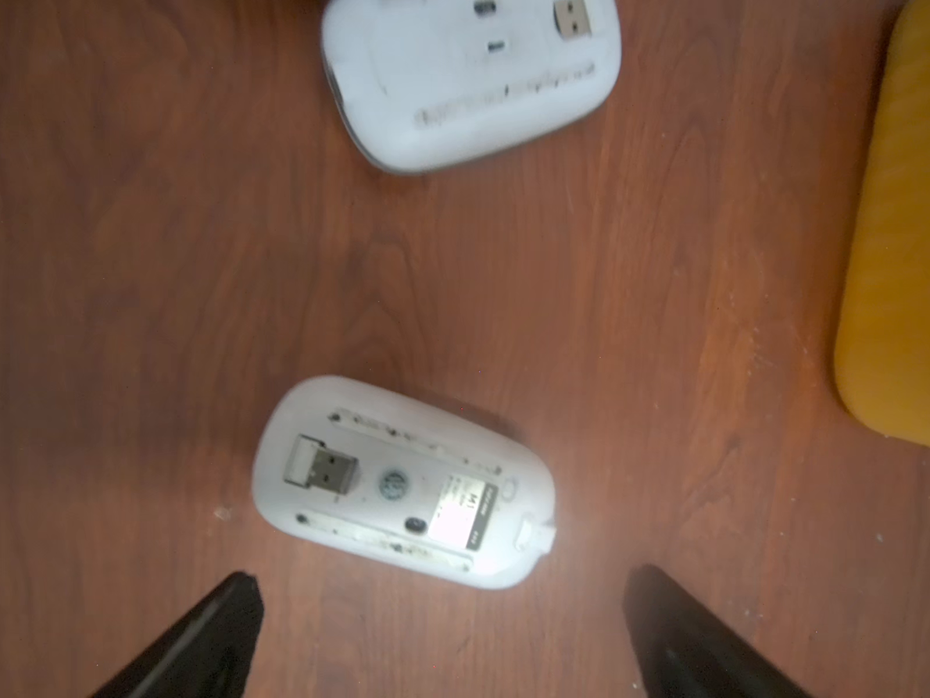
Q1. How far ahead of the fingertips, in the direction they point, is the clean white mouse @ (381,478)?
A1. about 4.0 centimetres

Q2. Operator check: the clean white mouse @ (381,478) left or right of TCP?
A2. left

